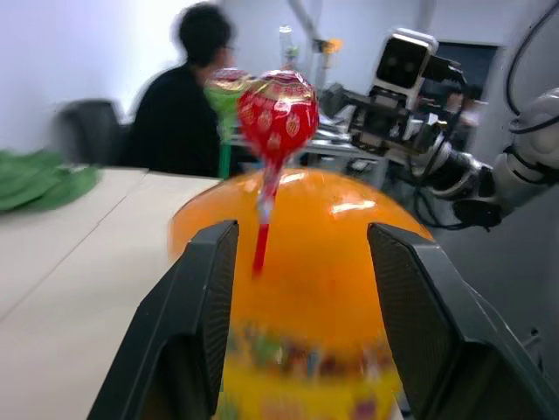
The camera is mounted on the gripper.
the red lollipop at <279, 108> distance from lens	11.5 cm
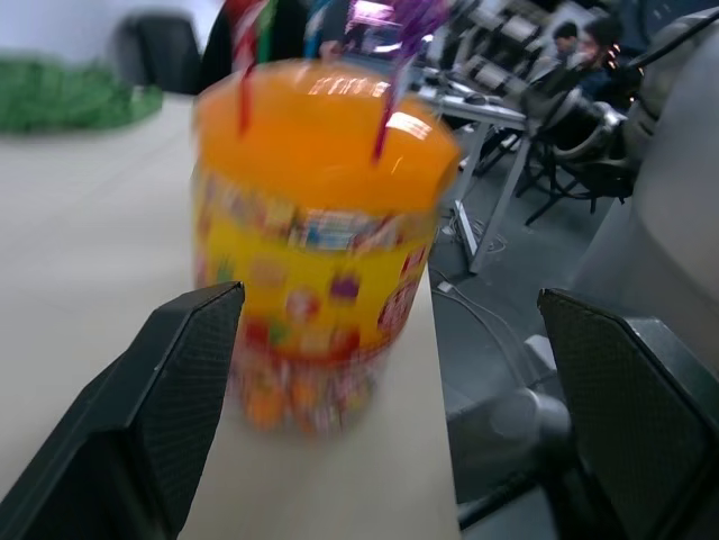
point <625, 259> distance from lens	41.4 cm
